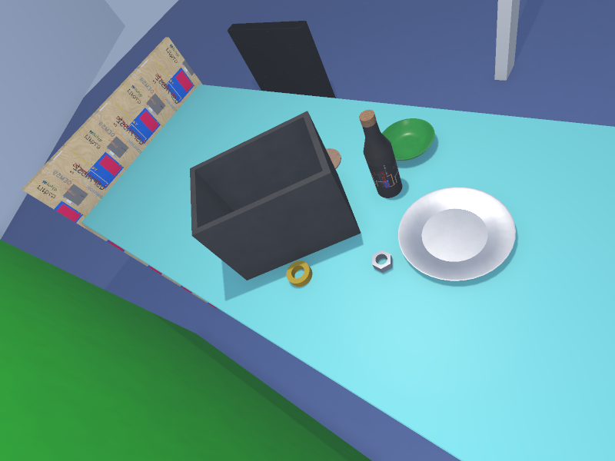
### Estimate how far the surface at (401, 147) lies from the surface at (311, 248) in the physical scene. (Unit: centimetres) Digits only.
34.8

### Distance from the bowl seen at (410, 137) to the nut seen at (380, 257), in centimetres? Digits only.
34.5

### In terms of distance to the camera, which is greater: the nut seen at (380, 257) or the surface at (207, 255)?
surface at (207, 255)

### What's the z-distance of the bowl seen at (410, 137) from the camera, in centimetres? Digits only.
92.7

### How distant is the bottle seen at (380, 157) from the surface at (214, 380), in centimetres? Digits only.
76.4

### what depth is the bottle seen at (380, 157) at
(Unit: centimetres) Digits only.
74.9

### What depth does the camera see the surface at (401, 147) at, in centimetres? Digits only.
92.0

### Tell me which of the surface at (488, 243) and the surface at (233, 190) is more distant from the lens.
surface at (233, 190)

